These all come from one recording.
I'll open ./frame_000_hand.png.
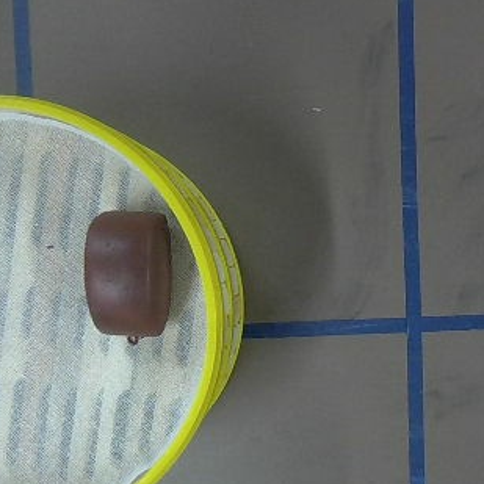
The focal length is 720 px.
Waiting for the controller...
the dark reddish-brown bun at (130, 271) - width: 0.041 metres
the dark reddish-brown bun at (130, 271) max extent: 0.062 metres
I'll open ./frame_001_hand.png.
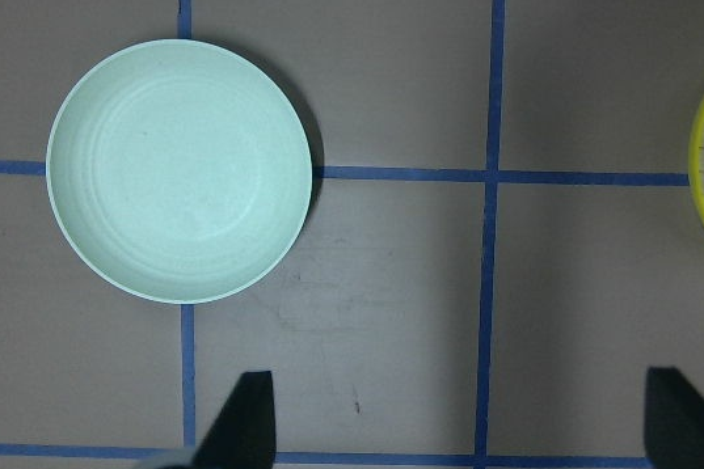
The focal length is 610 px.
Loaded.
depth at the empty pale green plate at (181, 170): 0.482 metres
